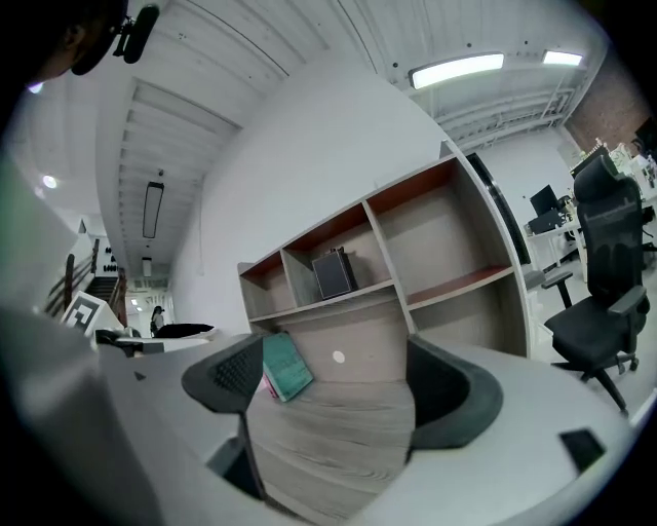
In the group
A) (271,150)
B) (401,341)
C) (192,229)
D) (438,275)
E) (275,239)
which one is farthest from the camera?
(192,229)

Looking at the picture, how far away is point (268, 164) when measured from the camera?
79.8cm

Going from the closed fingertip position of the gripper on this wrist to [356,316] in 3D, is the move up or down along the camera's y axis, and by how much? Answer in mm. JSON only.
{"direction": "down", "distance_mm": 135}

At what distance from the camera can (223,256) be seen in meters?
1.02

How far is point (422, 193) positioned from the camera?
403mm

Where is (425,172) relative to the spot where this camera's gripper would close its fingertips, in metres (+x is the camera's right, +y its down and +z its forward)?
(0.223, -0.261, 0.196)

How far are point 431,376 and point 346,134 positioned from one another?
2.515 ft

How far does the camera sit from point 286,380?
0.50m

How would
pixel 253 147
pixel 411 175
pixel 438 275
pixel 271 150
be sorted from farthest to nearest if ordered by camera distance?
pixel 253 147 → pixel 271 150 → pixel 438 275 → pixel 411 175

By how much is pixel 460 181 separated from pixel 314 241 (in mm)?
475

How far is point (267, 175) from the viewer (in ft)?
2.60

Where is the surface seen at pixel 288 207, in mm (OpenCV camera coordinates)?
(-202, -250, 681)

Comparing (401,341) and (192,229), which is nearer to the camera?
(401,341)

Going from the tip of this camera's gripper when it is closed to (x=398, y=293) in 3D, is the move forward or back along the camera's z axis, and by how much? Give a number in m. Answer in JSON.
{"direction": "forward", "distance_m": 0.214}

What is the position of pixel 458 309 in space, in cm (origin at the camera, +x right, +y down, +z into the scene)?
(34.9, 13.5, 35.4)

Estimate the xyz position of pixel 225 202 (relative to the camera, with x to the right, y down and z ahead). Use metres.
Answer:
(-0.865, -0.470, 1.066)

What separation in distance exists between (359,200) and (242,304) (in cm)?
88.7

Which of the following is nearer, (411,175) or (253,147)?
(411,175)

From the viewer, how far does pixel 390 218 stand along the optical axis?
18.04 inches

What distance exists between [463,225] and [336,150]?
21.50 inches

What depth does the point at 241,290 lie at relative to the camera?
24.73 inches

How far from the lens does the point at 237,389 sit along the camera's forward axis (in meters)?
0.05

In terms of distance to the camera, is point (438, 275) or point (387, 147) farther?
point (387, 147)

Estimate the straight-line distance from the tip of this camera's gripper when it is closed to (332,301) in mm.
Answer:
303

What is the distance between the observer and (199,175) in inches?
59.58

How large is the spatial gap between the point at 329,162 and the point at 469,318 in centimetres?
73.5

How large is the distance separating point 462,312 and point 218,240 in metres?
1.52
